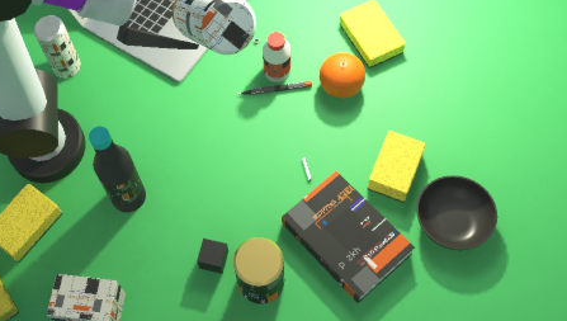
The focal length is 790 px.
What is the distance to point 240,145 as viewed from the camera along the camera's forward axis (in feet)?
4.469

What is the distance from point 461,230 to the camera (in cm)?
129.2

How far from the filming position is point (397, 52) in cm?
142.0

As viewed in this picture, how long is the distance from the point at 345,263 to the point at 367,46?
0.399 metres

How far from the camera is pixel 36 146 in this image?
4.038 ft

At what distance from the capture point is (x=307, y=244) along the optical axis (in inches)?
49.44

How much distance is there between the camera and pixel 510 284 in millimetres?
1259

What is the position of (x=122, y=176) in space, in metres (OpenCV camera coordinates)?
(-0.246, 0.025, 1.190)

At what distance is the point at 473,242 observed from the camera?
1.268 meters

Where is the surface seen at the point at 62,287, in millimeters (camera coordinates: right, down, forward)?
(-335, 193, 1186)

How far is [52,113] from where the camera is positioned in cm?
122.3

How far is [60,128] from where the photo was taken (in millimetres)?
1301

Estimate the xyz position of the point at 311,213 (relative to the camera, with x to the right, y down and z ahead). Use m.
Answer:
(0.043, 0.084, 1.274)
